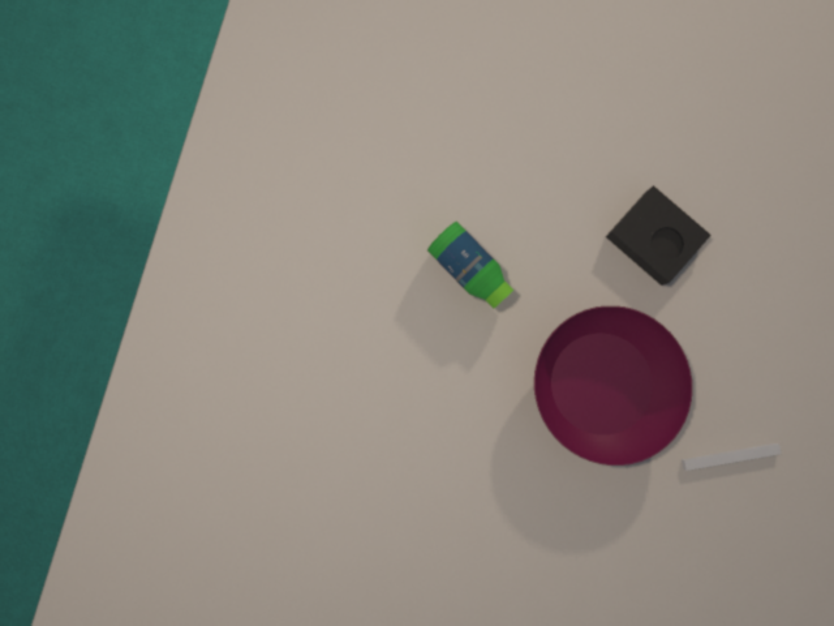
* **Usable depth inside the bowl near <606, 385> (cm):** 4
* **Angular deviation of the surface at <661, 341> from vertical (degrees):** 32
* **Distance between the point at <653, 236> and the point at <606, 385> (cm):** 17
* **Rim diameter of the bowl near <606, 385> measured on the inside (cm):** 16
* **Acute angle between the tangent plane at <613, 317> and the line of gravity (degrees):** 34
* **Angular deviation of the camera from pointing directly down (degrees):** 6
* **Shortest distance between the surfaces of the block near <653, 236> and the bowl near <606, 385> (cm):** 5
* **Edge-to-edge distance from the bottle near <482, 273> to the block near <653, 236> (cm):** 12
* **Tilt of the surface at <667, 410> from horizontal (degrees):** 53
